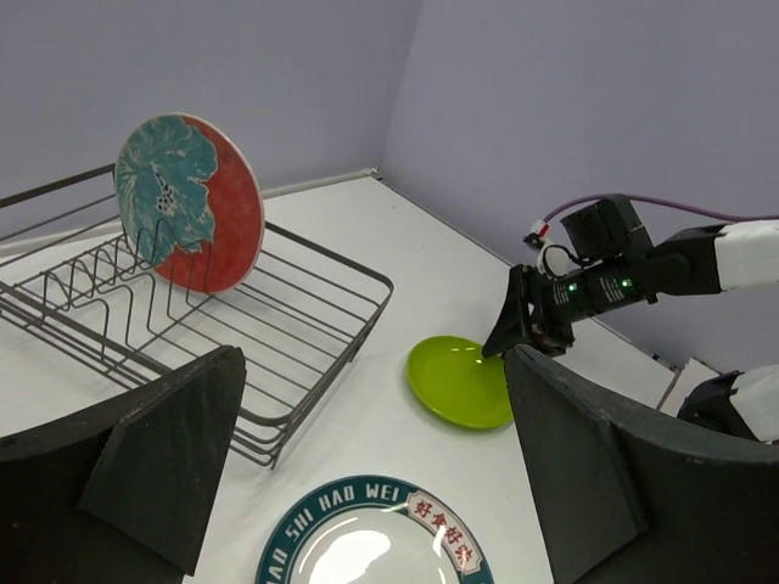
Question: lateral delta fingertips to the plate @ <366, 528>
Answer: Maybe 18 millimetres left.

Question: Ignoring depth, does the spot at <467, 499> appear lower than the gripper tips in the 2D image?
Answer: Yes.

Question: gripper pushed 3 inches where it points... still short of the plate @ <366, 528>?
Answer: No.

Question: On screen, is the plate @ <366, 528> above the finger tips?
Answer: No.

